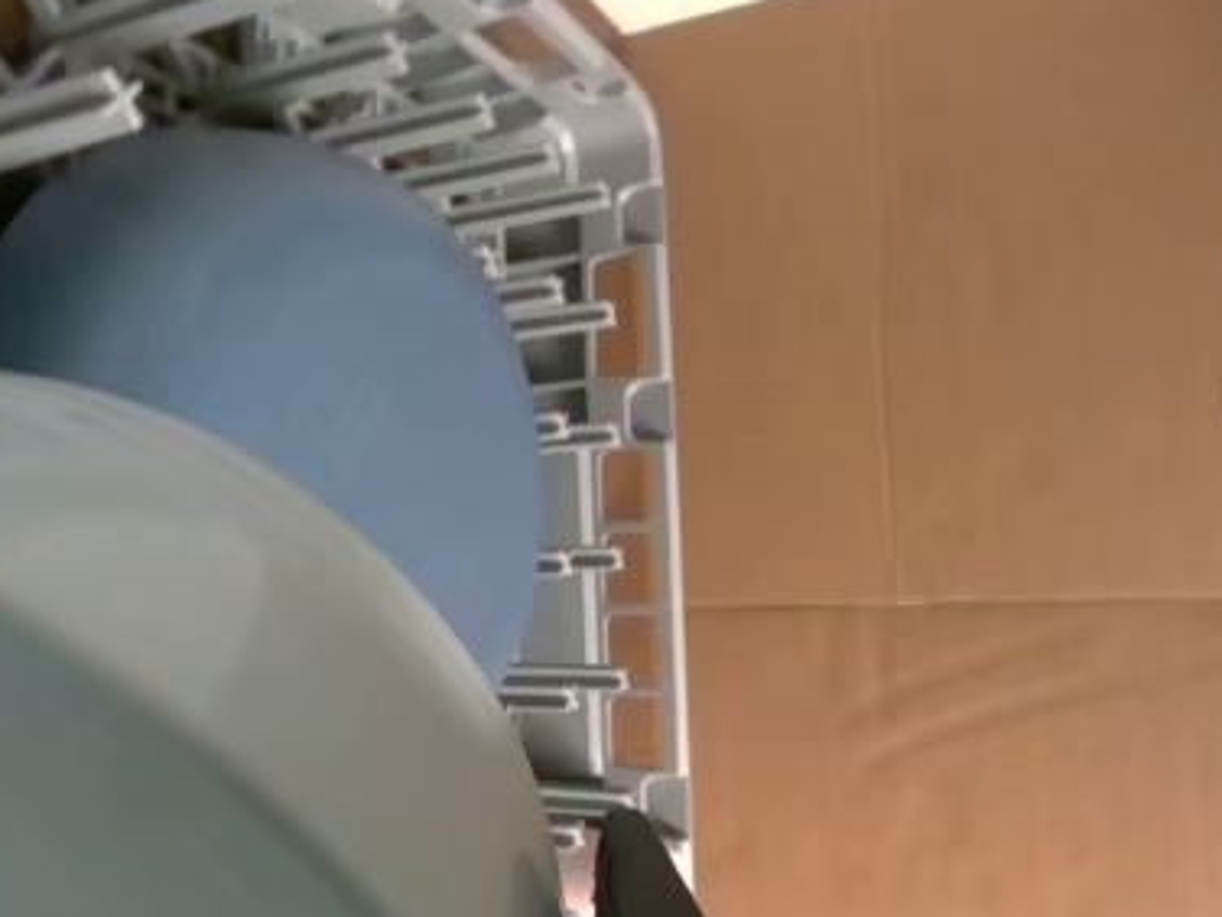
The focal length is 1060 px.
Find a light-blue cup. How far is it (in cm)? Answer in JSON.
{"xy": [229, 278], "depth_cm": 24.2}
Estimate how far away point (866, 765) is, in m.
0.686
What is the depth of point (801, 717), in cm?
70.5
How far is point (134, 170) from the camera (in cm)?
24.3
